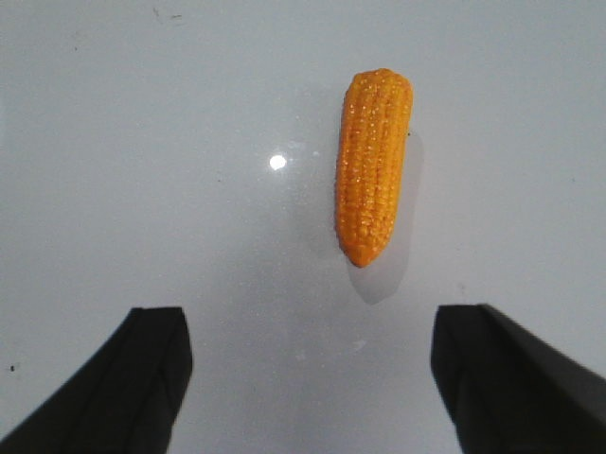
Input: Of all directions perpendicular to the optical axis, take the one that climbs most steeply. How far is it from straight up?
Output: 66 deg
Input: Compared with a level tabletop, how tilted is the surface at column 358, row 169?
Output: 9 deg
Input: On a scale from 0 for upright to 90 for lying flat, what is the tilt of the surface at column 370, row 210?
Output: 73 deg
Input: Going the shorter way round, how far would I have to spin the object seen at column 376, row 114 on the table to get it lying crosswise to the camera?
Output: 78 deg
